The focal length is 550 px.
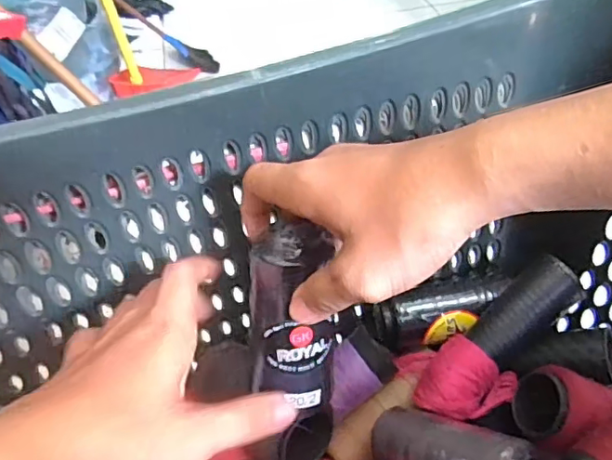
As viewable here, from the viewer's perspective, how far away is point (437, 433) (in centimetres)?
33.4

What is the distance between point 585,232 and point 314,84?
23.1 centimetres

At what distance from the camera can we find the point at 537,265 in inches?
15.17

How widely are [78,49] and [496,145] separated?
1.873 m

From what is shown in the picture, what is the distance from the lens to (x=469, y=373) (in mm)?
362

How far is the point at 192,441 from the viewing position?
0.816ft

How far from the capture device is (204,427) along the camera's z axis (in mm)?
253

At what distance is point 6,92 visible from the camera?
3.874 feet

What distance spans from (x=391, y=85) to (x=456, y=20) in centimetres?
5.2

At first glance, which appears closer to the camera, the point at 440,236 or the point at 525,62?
the point at 440,236

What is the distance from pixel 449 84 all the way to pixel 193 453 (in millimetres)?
249

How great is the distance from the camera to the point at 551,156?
0.188m

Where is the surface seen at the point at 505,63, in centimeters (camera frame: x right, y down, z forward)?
(12.6, -10.4, 33.6)

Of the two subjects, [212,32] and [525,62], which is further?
[212,32]

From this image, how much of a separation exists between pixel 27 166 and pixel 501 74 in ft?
0.903

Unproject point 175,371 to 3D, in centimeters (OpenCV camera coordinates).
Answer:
(-5.8, 6.4, 26.1)

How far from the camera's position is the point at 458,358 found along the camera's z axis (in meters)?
0.366

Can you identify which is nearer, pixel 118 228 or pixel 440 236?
pixel 440 236

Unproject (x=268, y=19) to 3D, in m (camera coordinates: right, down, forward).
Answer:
(-0.154, -0.923, 2.452)

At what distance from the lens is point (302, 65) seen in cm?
30.5

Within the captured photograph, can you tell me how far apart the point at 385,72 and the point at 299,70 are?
0.053 metres

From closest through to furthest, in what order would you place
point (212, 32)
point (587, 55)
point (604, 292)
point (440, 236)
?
point (440, 236), point (587, 55), point (604, 292), point (212, 32)

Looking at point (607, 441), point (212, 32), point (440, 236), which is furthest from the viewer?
point (212, 32)
